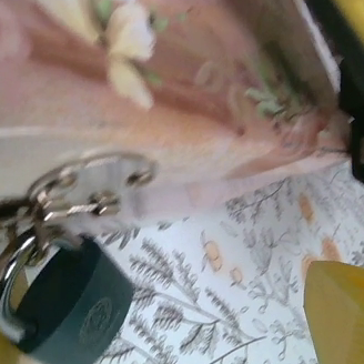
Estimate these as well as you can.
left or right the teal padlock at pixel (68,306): Left.
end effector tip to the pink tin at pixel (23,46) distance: 6.3 centimetres.
